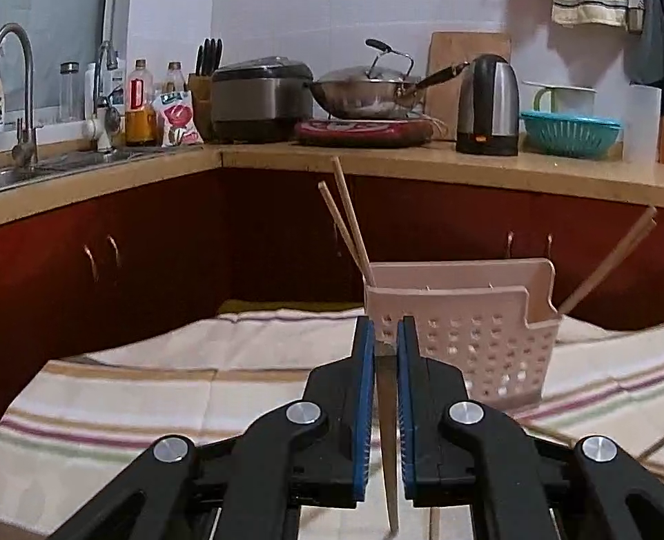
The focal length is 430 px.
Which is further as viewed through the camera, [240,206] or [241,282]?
[241,282]

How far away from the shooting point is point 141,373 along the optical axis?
457 millimetres

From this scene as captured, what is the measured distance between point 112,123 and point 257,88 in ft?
1.564

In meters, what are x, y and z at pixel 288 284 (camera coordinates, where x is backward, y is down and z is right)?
(-1.022, 0.036, -0.104)

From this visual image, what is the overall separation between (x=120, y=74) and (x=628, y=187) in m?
1.377

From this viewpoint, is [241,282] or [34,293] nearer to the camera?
[34,293]

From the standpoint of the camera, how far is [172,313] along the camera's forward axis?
0.914 metres

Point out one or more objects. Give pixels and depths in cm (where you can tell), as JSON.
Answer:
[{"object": "L-shaped counter", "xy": [524, 174], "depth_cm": 68.3}, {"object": "pink perforated utensil basket", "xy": [476, 340], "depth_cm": 34.5}, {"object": "wooden chopstick", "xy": [390, 471]}, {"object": "striped tablecloth", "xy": [110, 443], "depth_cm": 34.6}]

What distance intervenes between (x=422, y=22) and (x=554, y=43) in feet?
1.401

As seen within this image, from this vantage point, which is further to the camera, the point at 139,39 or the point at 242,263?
the point at 139,39

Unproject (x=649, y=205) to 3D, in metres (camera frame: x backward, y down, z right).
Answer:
(-0.592, -0.102, 0.555)

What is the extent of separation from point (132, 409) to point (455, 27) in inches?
51.09

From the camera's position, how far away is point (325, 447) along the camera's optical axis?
0.076 metres

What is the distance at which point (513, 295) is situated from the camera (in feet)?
1.078

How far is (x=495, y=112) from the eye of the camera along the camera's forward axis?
812 millimetres

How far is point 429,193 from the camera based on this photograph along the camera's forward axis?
0.783m

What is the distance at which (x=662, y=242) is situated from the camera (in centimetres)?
61.0

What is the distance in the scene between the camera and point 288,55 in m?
1.416
